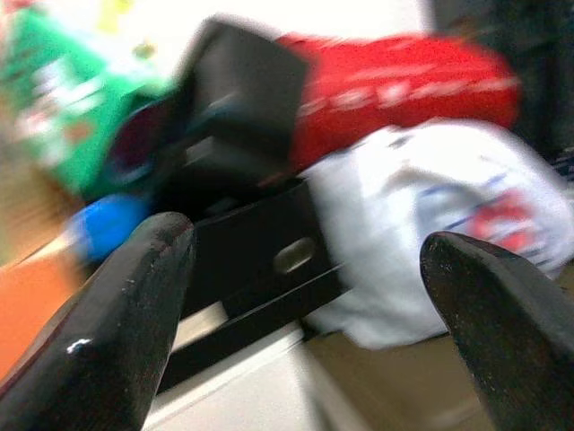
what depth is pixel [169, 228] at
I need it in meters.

0.085

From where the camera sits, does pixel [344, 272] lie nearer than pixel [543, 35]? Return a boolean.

true

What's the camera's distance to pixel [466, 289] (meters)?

0.081

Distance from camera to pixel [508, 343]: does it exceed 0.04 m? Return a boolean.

true

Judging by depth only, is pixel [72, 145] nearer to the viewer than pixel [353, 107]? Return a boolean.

true

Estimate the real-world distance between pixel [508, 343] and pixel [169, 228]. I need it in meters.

0.074

